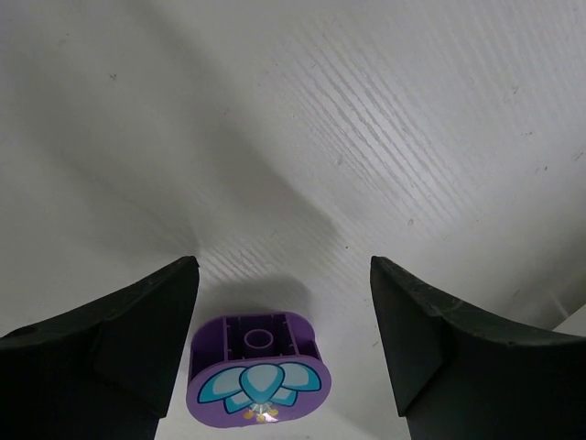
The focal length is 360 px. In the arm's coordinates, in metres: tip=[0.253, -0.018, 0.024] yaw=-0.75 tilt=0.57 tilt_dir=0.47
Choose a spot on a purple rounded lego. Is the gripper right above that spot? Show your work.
Purple rounded lego: pixel (257, 368)
Going straight down, the gripper lands at: (275, 249)
Offset right in the image ≈ -0.014 m
Offset up in the image ≈ -0.041 m
Image right, in the arm's axes = (cos(yaw), sin(yaw)) = (cos(-0.75), sin(-0.75)) = (0.732, -0.682)
Image up, in the arm's axes = (-sin(yaw), cos(yaw)) = (0.682, 0.732)
Move = offset right · image right + offset up · image up = -0.014 · (0.732, -0.682) + (-0.041) · (0.682, 0.732) = (-0.038, -0.020) m
Target = tip + move = (0.253, -0.018) + (-0.038, -0.020) = (0.215, -0.038) m
Distance to move = √((-0.038)² + (-0.020)²) = 0.043 m
Lined up (within 0.02 m)? 0.043 ≥ 0.02, so no
